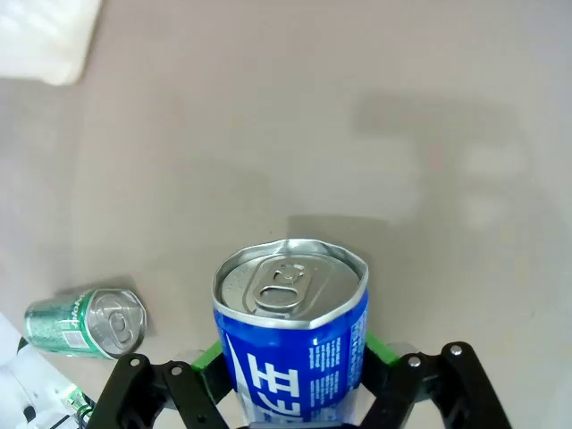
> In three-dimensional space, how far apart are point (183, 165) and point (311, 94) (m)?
Around 0.083 m.
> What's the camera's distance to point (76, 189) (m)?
0.213 m from the camera.
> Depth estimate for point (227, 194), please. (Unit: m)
About 0.176 m.
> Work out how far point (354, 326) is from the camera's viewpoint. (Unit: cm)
The camera is 9.3 cm from point (354, 326).
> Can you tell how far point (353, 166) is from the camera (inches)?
Depth: 6.0 in.
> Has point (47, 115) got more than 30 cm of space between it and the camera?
No.
